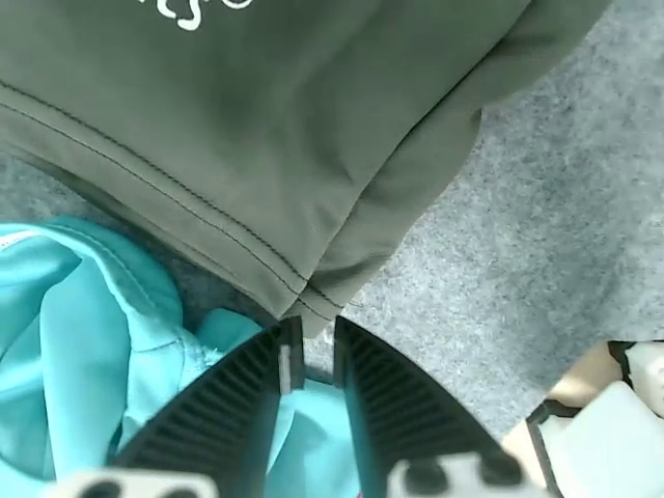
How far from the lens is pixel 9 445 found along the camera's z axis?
6.57 inches

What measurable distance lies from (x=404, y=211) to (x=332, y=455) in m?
0.114

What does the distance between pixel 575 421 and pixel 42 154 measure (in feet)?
0.805

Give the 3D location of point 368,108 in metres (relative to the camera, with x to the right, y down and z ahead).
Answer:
(0.014, -0.051, 0.168)

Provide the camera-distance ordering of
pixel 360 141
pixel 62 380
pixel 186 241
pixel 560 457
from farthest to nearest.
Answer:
pixel 560 457 > pixel 186 241 > pixel 360 141 > pixel 62 380

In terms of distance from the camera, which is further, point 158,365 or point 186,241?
point 186,241

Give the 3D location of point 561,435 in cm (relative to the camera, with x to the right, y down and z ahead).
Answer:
(10.6, 8.5, 21.6)

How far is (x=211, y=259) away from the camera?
0.634 ft

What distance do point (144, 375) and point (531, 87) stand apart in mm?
169

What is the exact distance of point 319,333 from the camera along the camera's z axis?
20.8cm

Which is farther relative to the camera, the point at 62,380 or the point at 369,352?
the point at 62,380

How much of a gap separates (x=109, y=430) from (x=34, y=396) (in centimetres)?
5.5

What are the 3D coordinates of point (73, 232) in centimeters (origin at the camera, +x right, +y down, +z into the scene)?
(-8.4, -0.6, 15.3)

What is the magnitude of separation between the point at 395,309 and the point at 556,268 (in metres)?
0.072

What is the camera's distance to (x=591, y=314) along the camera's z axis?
0.213 meters

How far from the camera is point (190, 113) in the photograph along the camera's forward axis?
17.1 cm

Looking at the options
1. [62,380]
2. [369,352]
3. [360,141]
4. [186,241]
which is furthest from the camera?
[186,241]

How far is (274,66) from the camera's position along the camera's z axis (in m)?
0.166

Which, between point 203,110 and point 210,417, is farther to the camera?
point 203,110

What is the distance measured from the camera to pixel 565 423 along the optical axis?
0.725 ft

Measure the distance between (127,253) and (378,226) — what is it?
3.78 inches

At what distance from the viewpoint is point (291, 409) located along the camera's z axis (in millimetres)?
195

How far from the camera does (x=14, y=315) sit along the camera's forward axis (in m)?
0.179
